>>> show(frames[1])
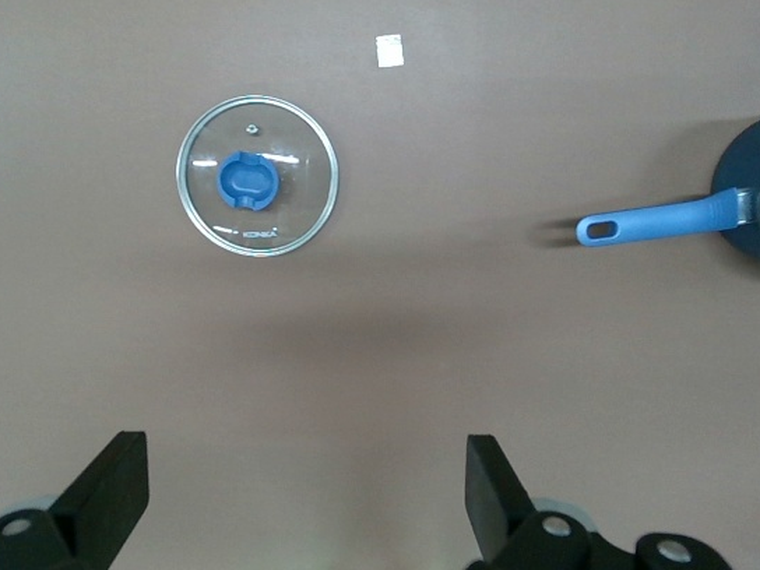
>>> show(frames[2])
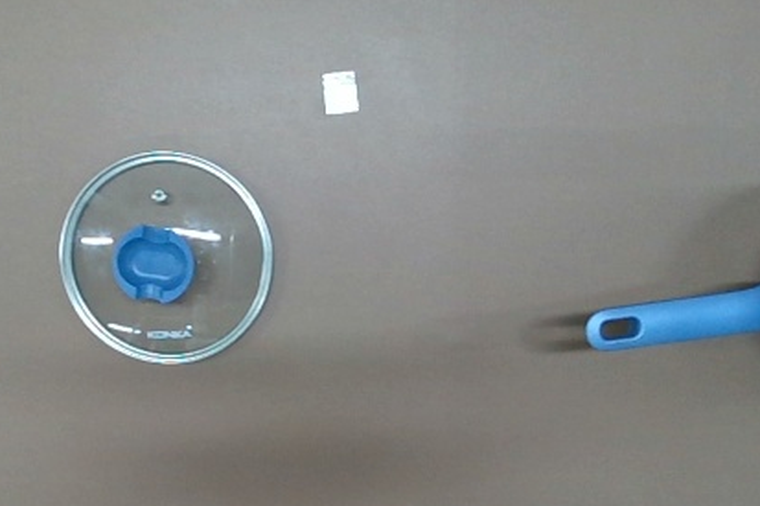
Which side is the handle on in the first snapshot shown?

right

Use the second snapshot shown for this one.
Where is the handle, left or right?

right

